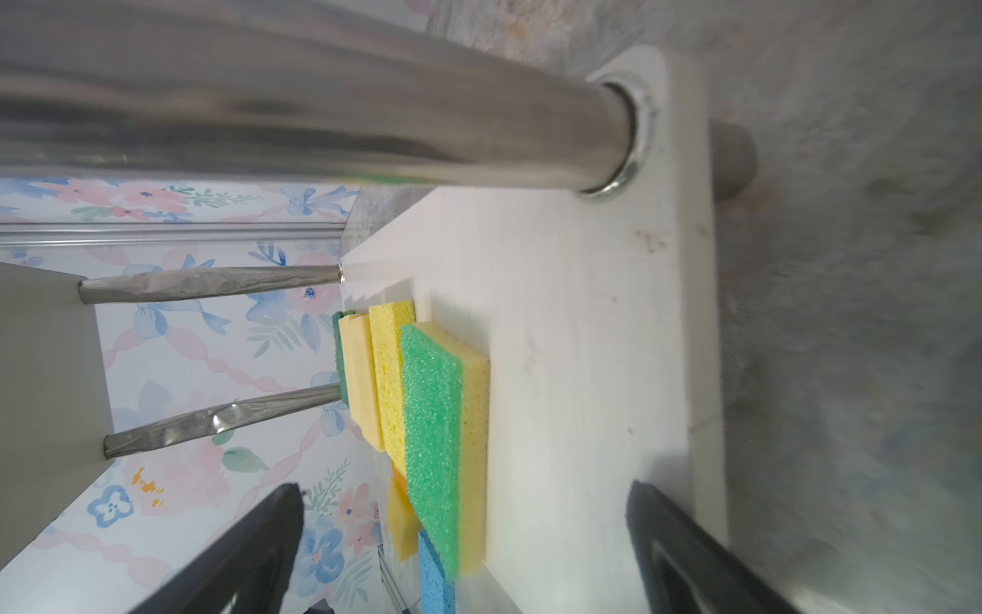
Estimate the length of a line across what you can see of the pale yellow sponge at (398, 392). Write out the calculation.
Physical size ~ 12.1 cm
Edge pixels: (391, 303), (405, 474)
Size in pixels = sqrt((405 - 391)**2 + (474 - 303)**2) = 172 px
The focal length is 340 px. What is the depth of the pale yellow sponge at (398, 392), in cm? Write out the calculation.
Distance from the camera = focal length * physical size / size in pixels = 340 * 12.1 / 172 = 23.9 cm
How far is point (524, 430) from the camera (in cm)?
14.5
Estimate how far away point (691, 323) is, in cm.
8.5
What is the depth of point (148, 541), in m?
0.633
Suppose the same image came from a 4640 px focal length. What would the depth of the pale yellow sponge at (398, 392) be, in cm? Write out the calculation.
Distance from the camera = focal length * physical size / size in pixels = 4640 * 12.1 / 172 = 326.4 cm
